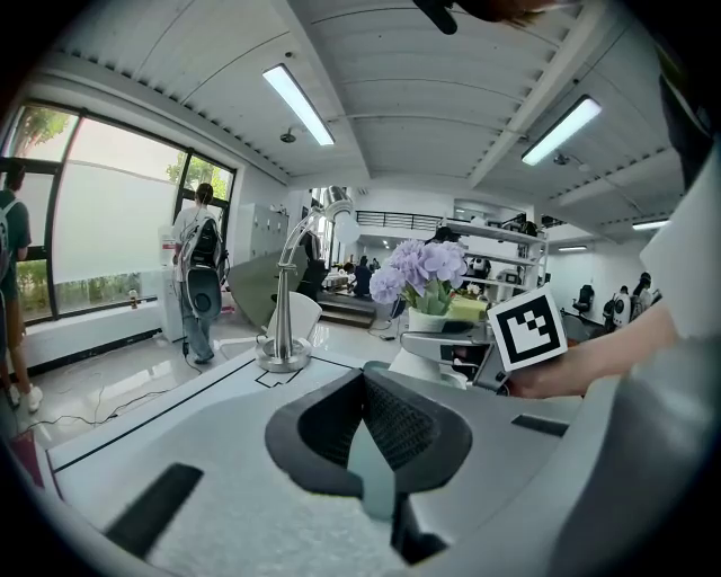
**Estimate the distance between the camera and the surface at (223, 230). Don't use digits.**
two hundred thirty-four centimetres

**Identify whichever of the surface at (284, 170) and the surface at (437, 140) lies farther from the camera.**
the surface at (284, 170)

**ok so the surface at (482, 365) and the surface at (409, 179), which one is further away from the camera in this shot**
the surface at (409, 179)

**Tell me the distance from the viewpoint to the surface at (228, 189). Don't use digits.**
two hundred twenty-two centimetres

